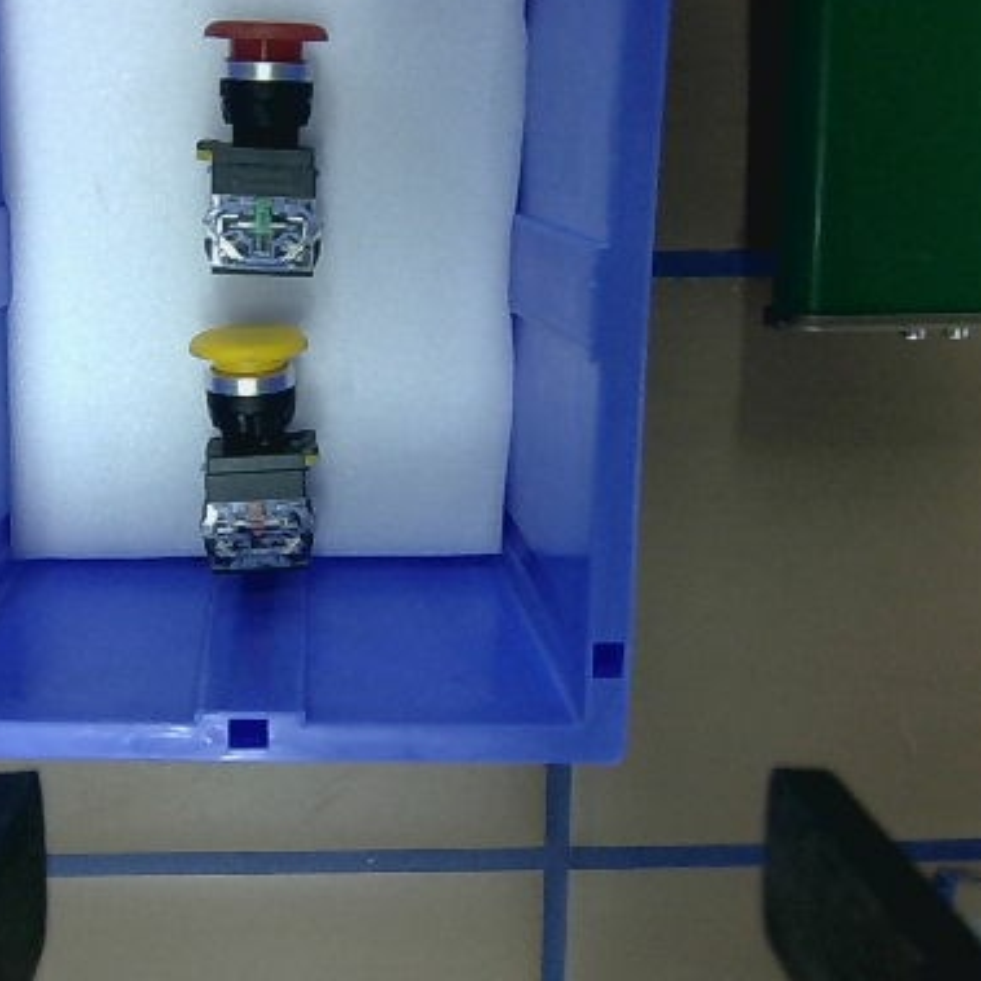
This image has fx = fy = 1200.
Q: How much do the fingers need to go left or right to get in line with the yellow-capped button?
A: Left by 1.6 in.
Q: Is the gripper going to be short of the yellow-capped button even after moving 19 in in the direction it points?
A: No.
